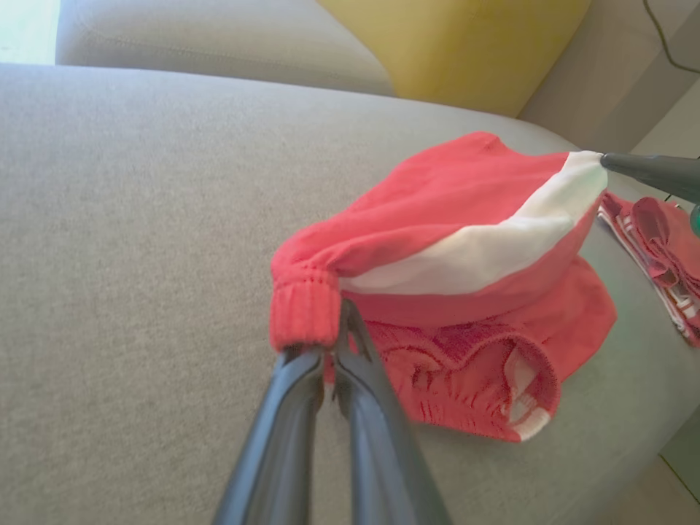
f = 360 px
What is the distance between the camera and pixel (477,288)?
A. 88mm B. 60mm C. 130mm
C
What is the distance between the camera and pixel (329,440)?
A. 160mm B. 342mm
A
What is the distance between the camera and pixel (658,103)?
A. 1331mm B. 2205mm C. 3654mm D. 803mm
D
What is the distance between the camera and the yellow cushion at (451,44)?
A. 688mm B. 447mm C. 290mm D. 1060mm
A
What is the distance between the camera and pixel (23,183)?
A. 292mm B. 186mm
B
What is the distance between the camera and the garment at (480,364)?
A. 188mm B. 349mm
A
